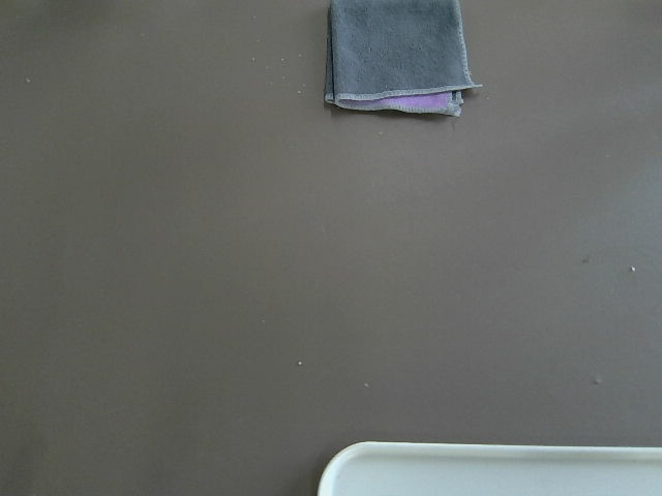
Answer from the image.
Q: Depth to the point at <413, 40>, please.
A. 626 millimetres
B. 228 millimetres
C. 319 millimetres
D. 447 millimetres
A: D.
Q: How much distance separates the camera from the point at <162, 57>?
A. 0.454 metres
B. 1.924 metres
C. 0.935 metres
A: A.
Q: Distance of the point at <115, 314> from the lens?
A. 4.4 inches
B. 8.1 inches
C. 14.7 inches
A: C.
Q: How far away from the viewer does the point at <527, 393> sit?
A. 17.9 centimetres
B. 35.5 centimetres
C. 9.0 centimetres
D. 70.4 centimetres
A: B.
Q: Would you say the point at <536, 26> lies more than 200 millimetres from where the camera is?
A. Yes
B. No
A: A.
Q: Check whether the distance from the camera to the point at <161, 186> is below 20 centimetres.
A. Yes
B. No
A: B.
